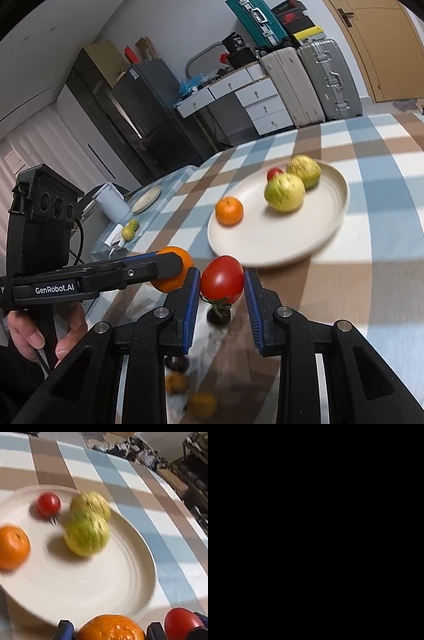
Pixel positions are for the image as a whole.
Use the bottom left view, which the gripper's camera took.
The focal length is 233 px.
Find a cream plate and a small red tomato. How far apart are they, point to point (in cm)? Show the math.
Cream plate: at (78, 583), depth ≈ 24.4 cm
Small red tomato: at (47, 503), depth ≈ 26.5 cm
Offset in the image plane ≈ 10.2 cm
Depth offset = 26.5 - 24.4 = 2.1 cm
Distance = √(offset in the image plane² + depth offset²) = √(10.2² + 2.1²) = 10.4 cm
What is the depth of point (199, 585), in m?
0.359
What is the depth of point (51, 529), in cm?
27.2
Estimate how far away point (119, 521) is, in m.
0.318
